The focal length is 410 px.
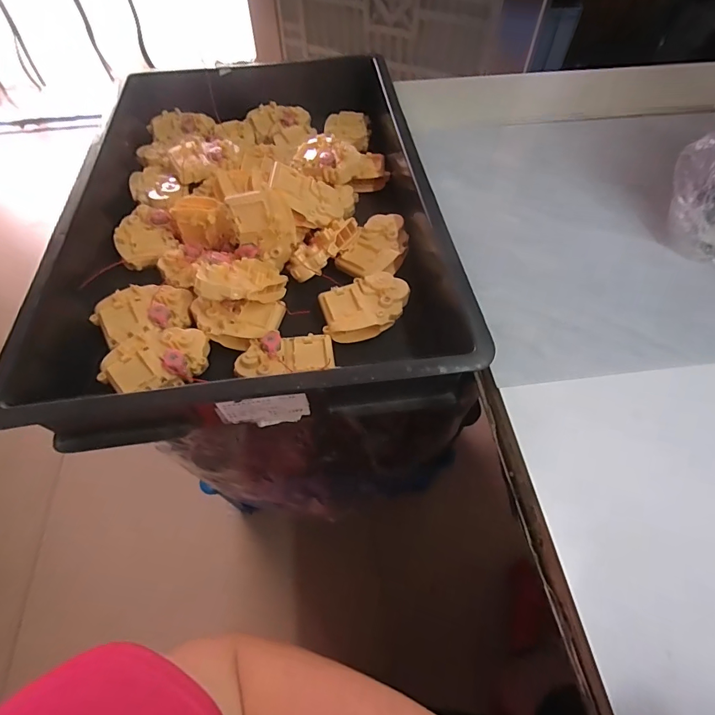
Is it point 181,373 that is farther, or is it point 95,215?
point 95,215

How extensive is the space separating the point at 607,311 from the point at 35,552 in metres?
1.246

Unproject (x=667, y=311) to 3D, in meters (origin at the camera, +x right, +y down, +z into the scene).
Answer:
(0.312, -0.046, 0.416)

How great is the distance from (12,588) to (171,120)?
3.406 feet

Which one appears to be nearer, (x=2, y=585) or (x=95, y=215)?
(x=95, y=215)

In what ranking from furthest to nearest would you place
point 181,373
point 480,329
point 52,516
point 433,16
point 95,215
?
1. point 433,16
2. point 52,516
3. point 95,215
4. point 181,373
5. point 480,329

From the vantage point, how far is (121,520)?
39.71 inches

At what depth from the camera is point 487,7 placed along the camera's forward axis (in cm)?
140.2

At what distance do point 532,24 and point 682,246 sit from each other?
4.502ft

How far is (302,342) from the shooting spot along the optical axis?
0.424m

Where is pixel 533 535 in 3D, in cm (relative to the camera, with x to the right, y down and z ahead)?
(13.3, 13.4, 31.3)

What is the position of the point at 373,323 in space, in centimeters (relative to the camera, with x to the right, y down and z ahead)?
(1.7, -3.7, 44.1)

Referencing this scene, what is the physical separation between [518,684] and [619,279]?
0.588 metres

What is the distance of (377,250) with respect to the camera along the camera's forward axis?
1.622ft

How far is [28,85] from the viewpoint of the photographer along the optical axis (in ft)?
6.547

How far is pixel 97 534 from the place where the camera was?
0.993 meters

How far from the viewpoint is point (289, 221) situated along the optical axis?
47.0 cm

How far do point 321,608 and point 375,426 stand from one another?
0.662 meters

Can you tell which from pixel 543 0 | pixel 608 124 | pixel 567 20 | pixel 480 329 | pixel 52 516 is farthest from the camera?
pixel 567 20

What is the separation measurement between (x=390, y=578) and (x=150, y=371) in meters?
0.736

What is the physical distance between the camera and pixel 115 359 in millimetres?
404

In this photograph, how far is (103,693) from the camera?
0.564 feet

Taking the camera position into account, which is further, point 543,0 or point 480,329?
point 543,0
